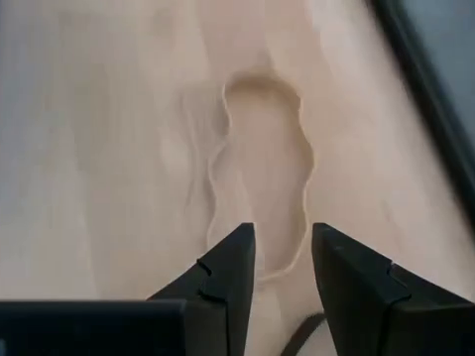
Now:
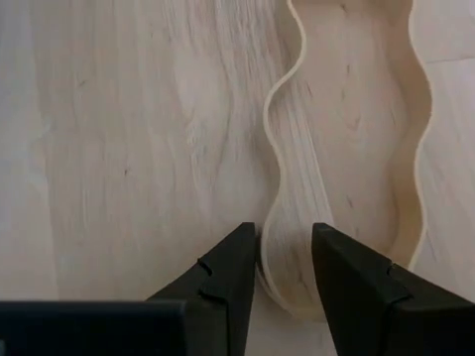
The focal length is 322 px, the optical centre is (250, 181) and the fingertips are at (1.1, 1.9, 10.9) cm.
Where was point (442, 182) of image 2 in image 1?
[321, 212]
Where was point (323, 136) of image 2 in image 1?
[249, 182]
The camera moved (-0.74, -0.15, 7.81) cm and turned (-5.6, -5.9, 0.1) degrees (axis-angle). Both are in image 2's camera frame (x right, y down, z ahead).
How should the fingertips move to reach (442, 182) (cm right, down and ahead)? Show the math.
Same point in image 1: (321, 212)
Lens distortion: small
With the camera's turn undone = (321, 212) rotated by (5.6, 5.9, -0.1) degrees = (356, 181)
Disparity in x = 356 - 442 = -86 px
Pixels from centre = 356 - 250 = 106 px
Depth = (focal length * move right - pixels from centre * move ahead) / disparity = (322 * (-0.74) - 106 * 7.81) / (-86) = (-238.28 - 827.86) / (-86) = -1066.14 / (-86) = 12.4 cm
Right of the camera = (x - centre x) * depth / focal length = (442 - 250) * 12.4 / 322 = 7.4 cm
Down from the camera = (y - centre y) * depth / focal length = (182 - 181) * 12.4 / 322 = 0.0 cm
From the fingertips = (right, down, depth) - fingertips = (7.4, 0.0, 12.4) - (1.1, 1.9, 10.9) = (6.3, -1.9, 1.5) cm
Would closing now pinch that exact spot? no
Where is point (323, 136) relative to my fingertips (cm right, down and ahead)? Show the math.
Same point in image 1: (249, 182)
Lens distortion: small
With the camera's turn undone = (249, 182) rotated by (5.6, 5.9, -0.1) degrees = (282, 150)
Disparity in x = 282 - 323 = -41 px
Pixels from centre = 282 - 250 = 32 px
Depth = (focal length * move right - pixels from centre * move ahead) / disparity = (322 * (-0.74) - 32 * 7.81) / (-41) = (-238.28 - 249.92) / (-41) = -488.2 / (-41) = 11.9 cm
Right of the camera = (x - centre x) * depth / focal length = (323 - 250) * 11.9 / 322 = 2.7 cm
Down from the camera = (y - centre y) * depth / focal length = (136 - 181) * 11.9 / 322 = -1.7 cm
From the fingertips = (right, down, depth) - fingertips = (2.7, -1.7, 11.9) - (1.1, 1.9, 10.9) = (1.6, -3.6, 1.0) cm
Would closing now pinch that exact spot? no
